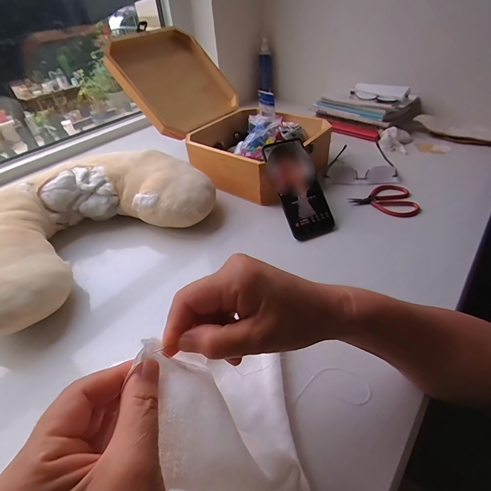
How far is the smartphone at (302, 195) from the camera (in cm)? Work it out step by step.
Edge pixels: (280, 141), (315, 237)
Physical span across the view: about 16.5 cm
Apparent span = sqrt((315 - 280)^2 + (237 - 141)^2) = 102 px
Focal length: about 300 px
Distance from the camera = focal length * physical span / apparent span = 300 * 16.5 / 102 = 48.5 cm
